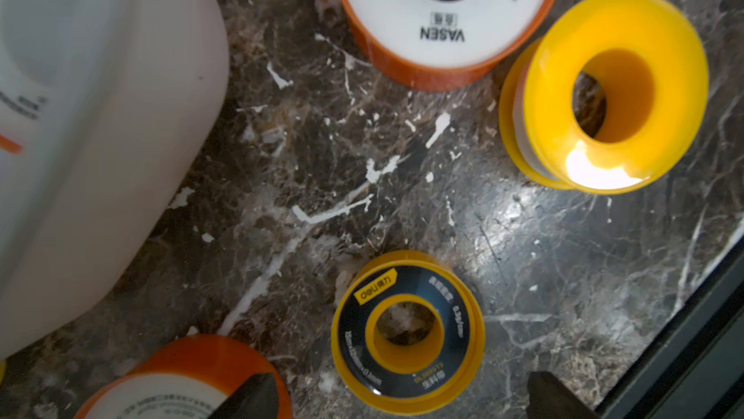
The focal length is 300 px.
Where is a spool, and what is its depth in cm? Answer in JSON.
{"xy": [434, 44], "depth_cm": 9.4}
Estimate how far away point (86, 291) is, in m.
0.10
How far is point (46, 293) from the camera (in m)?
0.08
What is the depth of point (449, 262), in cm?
12.7
